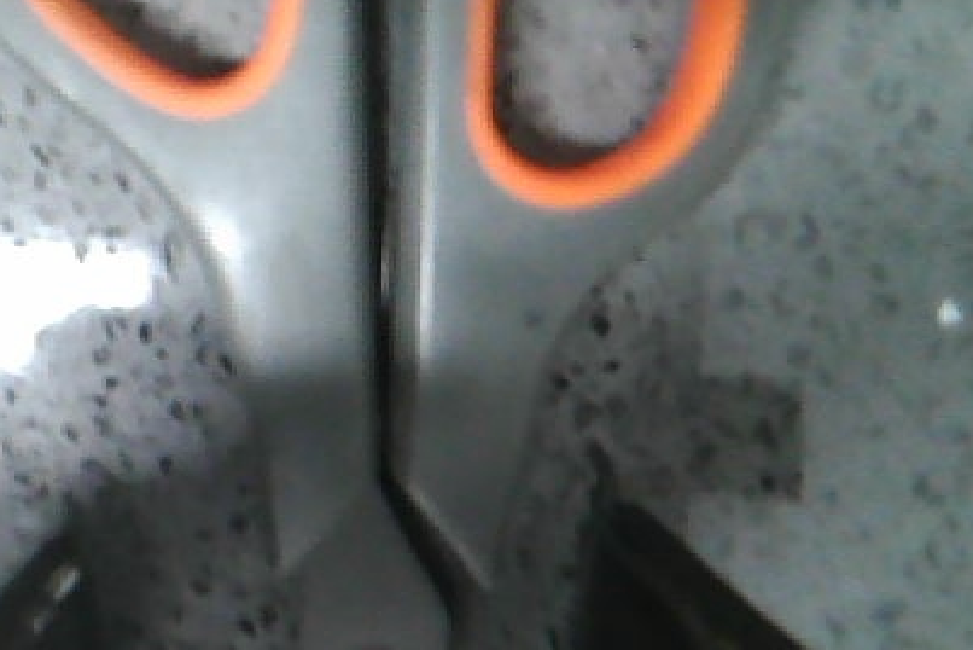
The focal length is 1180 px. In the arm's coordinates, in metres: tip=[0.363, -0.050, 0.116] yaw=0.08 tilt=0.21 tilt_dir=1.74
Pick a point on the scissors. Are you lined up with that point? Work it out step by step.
Scissors: at (401, 262)
Spot straight below the gripper: (339, 617)
Offset right in the picture ≈ 0.006 m
Offset up in the picture ≈ 0.037 m
Picture right, in the arm's axes = (cos(yaw), sin(yaw)) = (cos(0.08), sin(0.08)) = (0.997, 0.080)
Picture up, in the arm's axes = (-sin(yaw), cos(yaw)) = (-0.080, 0.997)
Move = offset right * picture right + offset up * picture up = 0.006 * (0.997, 0.080) + 0.037 * (-0.080, 0.997) = (0.003, 0.037) m
New position = tip + move = (0.363, -0.050) + (0.003, 0.037) = (0.366, -0.013) m
Distance to move = sqrt(0.003^2 + 0.037^2) = 0.037 m
Lined up (within 0.02 m)? 0.037 >= 0.02, so no
